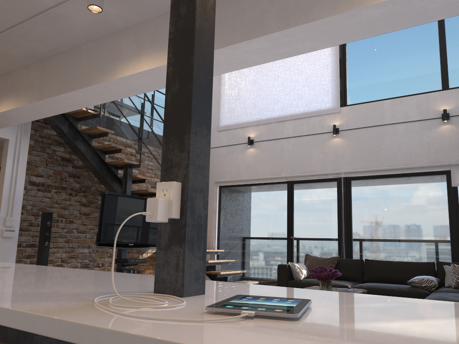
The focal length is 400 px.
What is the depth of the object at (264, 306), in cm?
86.4
